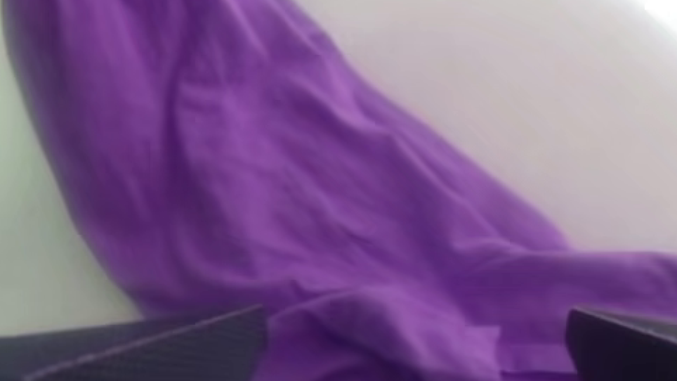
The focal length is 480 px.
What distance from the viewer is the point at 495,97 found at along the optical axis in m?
0.26

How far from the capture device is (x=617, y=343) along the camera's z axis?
73mm

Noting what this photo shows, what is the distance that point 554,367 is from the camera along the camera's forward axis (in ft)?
0.57

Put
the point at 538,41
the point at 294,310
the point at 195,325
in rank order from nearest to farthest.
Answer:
the point at 195,325
the point at 294,310
the point at 538,41

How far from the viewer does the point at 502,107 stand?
0.852 feet

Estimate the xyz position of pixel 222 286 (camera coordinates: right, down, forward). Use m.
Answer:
(-0.053, 0.042, 0.210)

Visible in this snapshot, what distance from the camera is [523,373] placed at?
17.7 centimetres

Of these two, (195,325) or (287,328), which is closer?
(195,325)

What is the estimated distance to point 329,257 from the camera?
22.5 cm

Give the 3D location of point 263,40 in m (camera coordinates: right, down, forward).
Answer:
(-0.042, -0.080, 0.249)

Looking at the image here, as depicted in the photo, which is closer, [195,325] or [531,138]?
[195,325]

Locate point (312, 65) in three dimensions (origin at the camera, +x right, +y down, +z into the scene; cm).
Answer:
(-1.5, -6.5, 24.8)

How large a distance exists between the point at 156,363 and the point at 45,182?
0.980ft

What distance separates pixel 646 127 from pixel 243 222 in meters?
0.23

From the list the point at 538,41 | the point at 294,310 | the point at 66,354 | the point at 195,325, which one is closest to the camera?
the point at 66,354

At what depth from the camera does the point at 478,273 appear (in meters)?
0.21

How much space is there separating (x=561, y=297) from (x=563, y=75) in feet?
0.46

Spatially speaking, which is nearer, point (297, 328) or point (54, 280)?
point (297, 328)

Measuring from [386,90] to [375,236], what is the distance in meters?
0.09

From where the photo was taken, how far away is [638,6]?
26.9 centimetres

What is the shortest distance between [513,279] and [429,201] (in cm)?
5.5

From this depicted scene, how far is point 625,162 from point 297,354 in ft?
0.66

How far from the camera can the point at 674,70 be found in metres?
0.25
